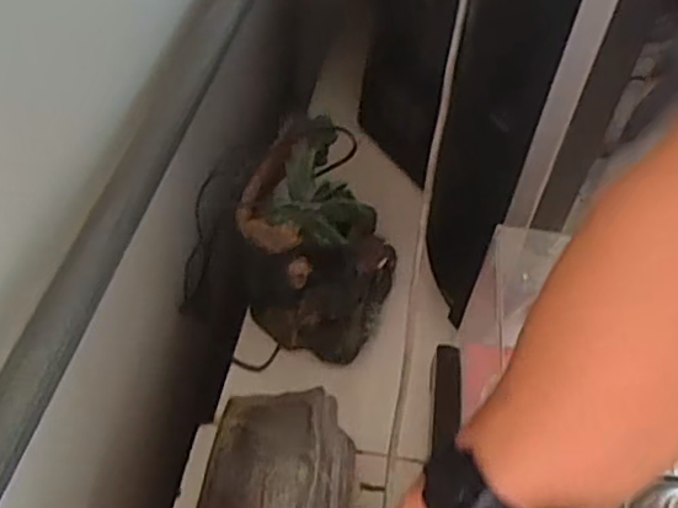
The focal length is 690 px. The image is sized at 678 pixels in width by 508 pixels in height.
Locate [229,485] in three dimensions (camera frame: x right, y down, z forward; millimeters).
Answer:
(-79, 167, 498)

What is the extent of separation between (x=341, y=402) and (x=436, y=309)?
0.477 ft

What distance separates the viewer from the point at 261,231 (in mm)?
655

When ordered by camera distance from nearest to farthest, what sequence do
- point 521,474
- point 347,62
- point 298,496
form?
1. point 521,474
2. point 298,496
3. point 347,62

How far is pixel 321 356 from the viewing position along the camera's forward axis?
76.1 cm

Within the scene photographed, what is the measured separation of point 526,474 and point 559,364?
0.056 m

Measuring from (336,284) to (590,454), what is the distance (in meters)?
0.452

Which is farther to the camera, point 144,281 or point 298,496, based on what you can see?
point 144,281

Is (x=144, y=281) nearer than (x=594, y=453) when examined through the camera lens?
No

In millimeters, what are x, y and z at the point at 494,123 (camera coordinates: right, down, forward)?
(138, -116, 619)

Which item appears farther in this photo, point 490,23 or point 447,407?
point 447,407

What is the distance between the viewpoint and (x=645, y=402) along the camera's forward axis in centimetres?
30.3

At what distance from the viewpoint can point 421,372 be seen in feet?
2.439

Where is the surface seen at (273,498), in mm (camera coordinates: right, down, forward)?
(-43, 162, 458)

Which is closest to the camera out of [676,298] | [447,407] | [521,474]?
[676,298]

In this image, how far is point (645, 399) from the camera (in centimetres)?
30.2

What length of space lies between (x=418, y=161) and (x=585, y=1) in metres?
0.449

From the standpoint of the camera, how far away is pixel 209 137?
861mm

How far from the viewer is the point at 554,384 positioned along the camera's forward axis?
32.3 cm

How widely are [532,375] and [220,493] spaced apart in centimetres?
26.5

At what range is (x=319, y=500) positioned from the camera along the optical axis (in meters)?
0.510

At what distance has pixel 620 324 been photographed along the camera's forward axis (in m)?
0.298

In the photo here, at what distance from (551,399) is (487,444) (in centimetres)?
4.3
